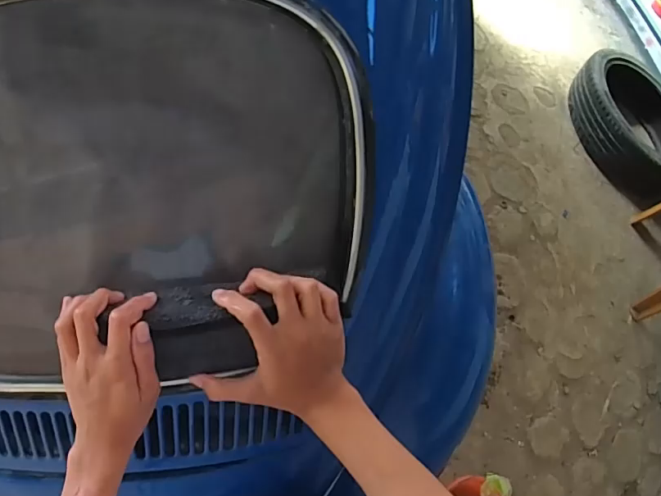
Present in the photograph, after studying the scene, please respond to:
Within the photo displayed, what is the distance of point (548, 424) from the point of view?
1514 mm

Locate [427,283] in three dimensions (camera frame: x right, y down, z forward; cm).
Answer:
(12.2, 4.0, 62.2)

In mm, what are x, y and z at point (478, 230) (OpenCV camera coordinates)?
(277, -41, 909)

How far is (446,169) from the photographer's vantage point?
1.890ft

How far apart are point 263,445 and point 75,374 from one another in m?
0.245

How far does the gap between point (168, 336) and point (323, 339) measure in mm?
135

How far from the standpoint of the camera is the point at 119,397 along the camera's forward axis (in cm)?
36.8

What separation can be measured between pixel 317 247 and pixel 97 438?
10.93 inches

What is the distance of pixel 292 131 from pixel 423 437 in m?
0.621

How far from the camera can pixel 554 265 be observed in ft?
5.783

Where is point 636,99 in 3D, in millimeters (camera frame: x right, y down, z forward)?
(1602, -814, 2143)

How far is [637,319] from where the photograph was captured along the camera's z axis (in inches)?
69.03

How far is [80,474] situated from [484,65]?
7.116ft

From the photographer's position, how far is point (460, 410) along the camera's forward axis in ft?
2.868

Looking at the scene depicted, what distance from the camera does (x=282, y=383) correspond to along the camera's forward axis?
431mm

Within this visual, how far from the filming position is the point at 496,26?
2130 mm

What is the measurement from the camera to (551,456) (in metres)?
1.486

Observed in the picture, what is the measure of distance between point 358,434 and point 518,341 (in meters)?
1.329
